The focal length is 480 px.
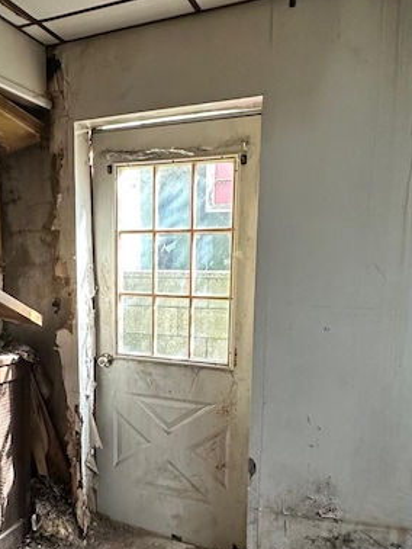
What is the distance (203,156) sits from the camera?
2.46m

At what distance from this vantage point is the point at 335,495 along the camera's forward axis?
87.0 inches

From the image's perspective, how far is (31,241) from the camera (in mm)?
2606

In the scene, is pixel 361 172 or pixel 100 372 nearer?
pixel 361 172

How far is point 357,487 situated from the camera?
7.19 ft

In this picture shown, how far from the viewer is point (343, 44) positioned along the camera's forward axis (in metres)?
2.21

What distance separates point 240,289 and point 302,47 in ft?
3.47

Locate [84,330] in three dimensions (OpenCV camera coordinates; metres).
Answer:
(-0.68, 0.32, 2.54)

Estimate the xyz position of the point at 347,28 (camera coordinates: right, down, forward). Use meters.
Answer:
(0.52, -0.96, 2.21)

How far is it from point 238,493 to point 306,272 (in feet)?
3.87

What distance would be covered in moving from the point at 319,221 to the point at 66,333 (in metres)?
1.36

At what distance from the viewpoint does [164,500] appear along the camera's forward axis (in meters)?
2.56

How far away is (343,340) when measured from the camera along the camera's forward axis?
7.24 ft

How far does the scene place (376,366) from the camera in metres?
2.18

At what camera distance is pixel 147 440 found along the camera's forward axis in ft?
8.47

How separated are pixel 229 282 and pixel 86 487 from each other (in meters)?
1.40

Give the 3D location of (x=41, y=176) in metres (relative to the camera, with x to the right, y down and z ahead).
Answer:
(-0.92, -0.53, 2.58)

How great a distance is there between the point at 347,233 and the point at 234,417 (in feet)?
3.36

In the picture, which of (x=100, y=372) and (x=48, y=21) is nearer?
(x=48, y=21)

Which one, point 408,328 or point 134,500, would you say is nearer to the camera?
point 408,328

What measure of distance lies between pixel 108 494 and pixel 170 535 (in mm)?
417
